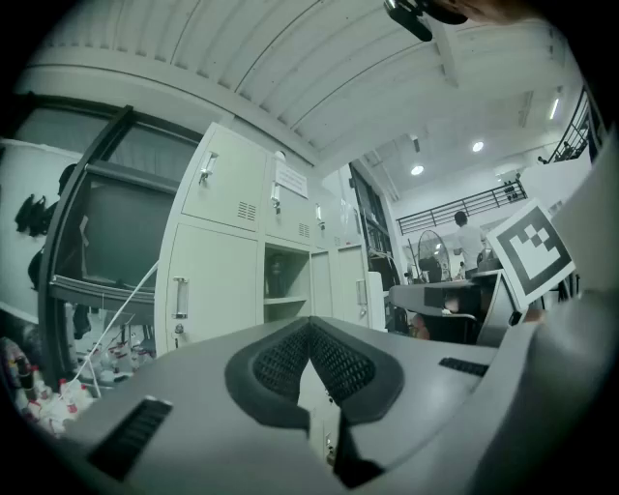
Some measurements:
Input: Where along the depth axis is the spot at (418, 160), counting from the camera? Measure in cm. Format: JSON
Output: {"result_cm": 460.9}
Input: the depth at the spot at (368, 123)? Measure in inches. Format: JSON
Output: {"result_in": 52.0}
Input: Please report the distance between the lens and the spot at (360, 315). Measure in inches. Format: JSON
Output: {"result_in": 21.3}
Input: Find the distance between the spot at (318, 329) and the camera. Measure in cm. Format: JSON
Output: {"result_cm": 9.5}
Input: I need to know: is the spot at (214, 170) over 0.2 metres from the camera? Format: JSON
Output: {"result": true}
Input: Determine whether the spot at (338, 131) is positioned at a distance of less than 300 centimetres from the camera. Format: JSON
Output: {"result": true}
